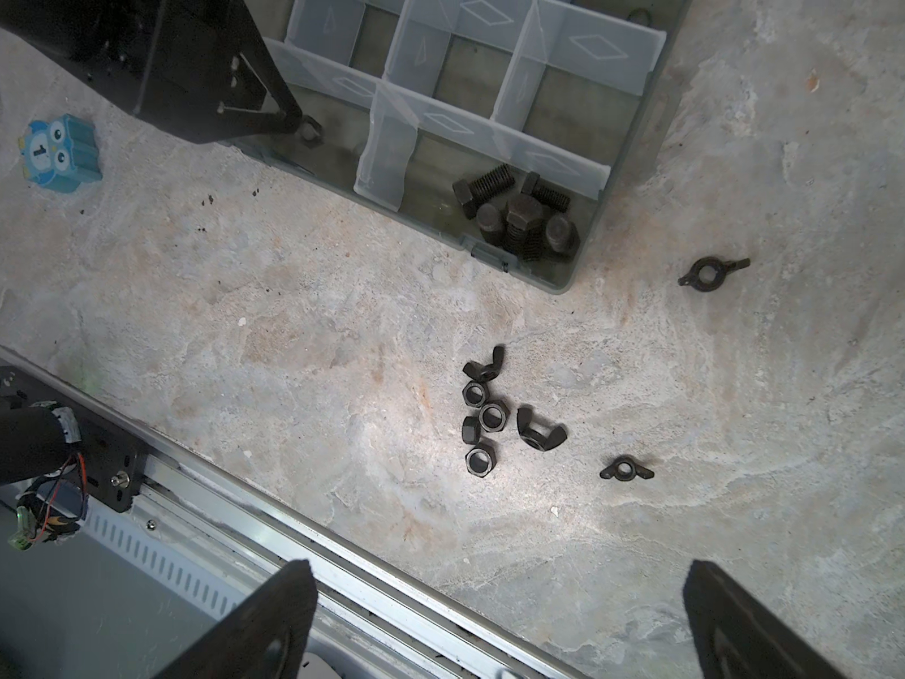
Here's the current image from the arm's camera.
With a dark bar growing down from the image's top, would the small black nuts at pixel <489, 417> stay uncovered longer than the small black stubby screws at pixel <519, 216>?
yes

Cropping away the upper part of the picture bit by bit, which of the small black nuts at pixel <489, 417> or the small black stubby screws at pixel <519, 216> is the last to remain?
the small black nuts

